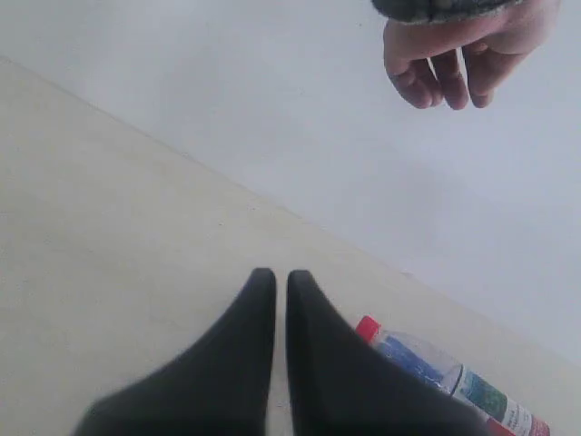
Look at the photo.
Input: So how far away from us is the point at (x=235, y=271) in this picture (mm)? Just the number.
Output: 518
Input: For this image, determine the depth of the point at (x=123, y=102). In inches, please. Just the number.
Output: 25.9
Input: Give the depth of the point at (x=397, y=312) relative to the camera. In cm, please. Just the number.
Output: 64.7
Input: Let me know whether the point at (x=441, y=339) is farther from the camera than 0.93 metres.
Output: No
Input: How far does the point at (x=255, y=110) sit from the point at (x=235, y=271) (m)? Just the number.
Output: 0.254
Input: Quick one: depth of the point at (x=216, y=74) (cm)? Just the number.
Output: 63.3
